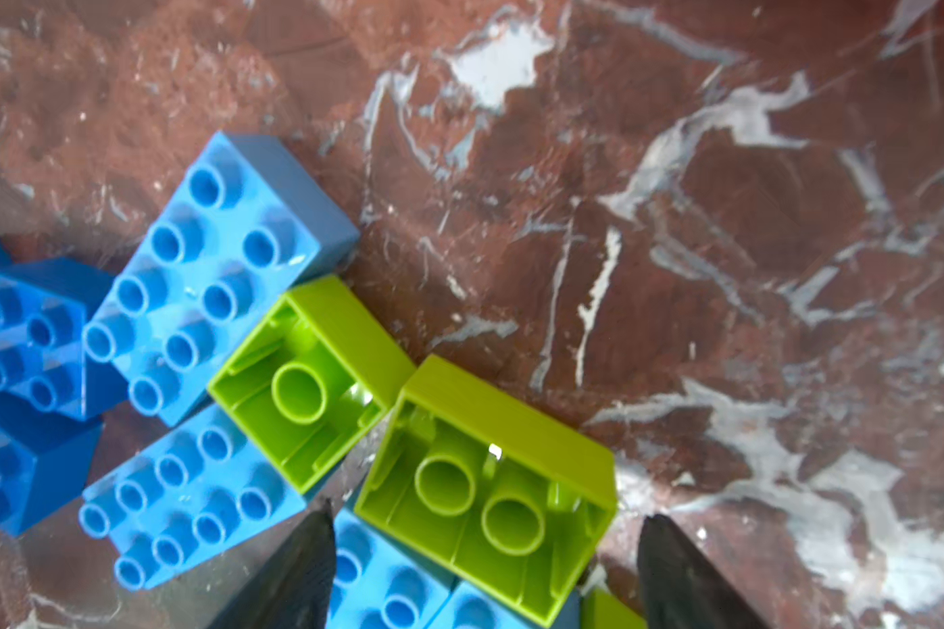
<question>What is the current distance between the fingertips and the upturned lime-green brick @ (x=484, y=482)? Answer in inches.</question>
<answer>0.4 in</answer>
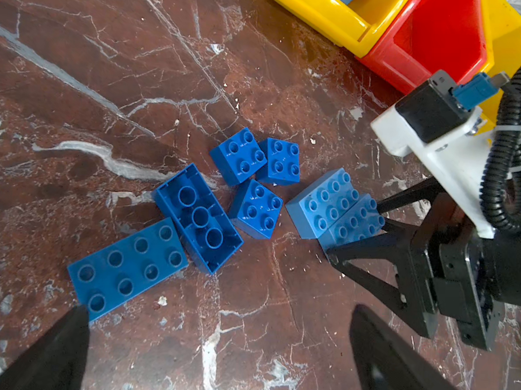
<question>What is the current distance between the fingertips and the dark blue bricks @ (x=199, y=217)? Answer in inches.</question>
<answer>4.4 in</answer>
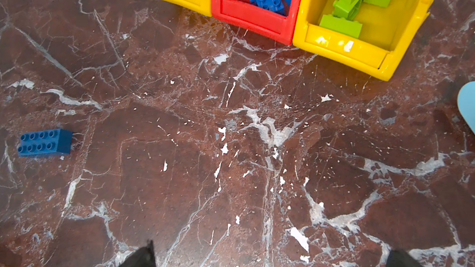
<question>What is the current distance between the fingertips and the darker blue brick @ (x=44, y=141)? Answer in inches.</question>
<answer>15.4 in</answer>
